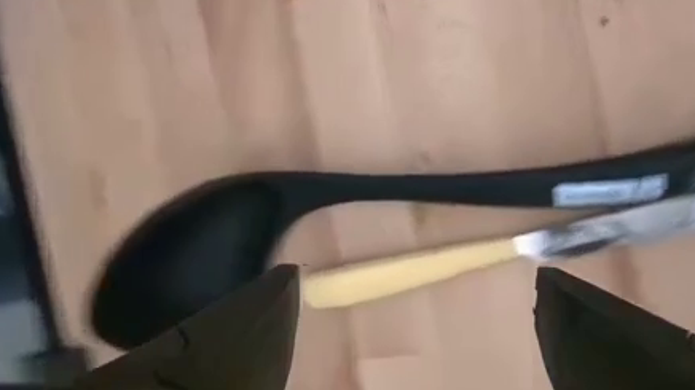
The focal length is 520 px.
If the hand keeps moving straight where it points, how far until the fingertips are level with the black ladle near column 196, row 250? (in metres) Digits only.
0.131
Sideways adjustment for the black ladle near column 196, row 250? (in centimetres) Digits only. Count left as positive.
9.7
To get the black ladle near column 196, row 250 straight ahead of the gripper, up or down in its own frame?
down
